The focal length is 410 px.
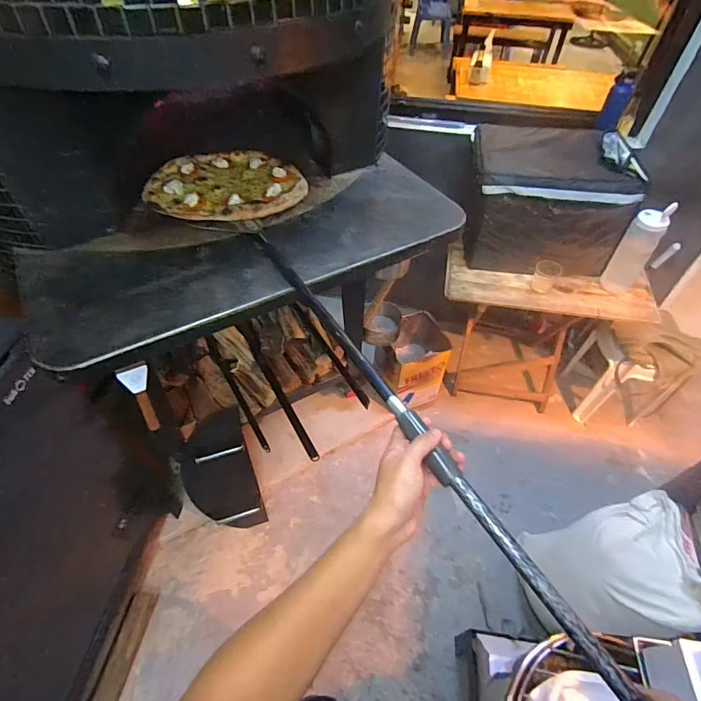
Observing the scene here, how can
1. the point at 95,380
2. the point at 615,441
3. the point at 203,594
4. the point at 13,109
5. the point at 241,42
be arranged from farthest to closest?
1. the point at 615,441
2. the point at 203,594
3. the point at 95,380
4. the point at 13,109
5. the point at 241,42

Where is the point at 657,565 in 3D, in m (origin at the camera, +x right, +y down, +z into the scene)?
(0.777, 0.544, 1.048)

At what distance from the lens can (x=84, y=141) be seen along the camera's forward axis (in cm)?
73.6

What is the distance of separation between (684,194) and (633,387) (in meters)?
0.826

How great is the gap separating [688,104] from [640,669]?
65.35 inches

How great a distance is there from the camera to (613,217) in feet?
4.189

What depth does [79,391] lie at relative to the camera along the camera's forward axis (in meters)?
1.230

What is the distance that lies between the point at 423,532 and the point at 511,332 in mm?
1081

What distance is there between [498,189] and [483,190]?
0.157ft

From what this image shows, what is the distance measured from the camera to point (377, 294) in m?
1.480

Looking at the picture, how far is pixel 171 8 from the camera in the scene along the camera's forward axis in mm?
450

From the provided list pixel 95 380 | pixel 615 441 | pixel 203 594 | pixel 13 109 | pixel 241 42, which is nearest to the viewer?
pixel 241 42

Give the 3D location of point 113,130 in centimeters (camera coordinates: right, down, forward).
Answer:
(-44.9, -41.6, 78.3)

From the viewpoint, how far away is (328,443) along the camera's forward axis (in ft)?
6.089

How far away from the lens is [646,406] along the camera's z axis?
1.849 metres

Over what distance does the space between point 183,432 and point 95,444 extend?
0.851ft

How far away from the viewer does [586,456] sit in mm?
1873

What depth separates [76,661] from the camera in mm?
1109

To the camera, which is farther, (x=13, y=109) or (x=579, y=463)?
(x=579, y=463)

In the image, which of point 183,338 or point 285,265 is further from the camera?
point 183,338

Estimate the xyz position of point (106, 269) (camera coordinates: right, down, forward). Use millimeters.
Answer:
(-426, -141, 722)

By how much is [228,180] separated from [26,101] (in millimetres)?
348

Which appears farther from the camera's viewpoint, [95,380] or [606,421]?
[606,421]
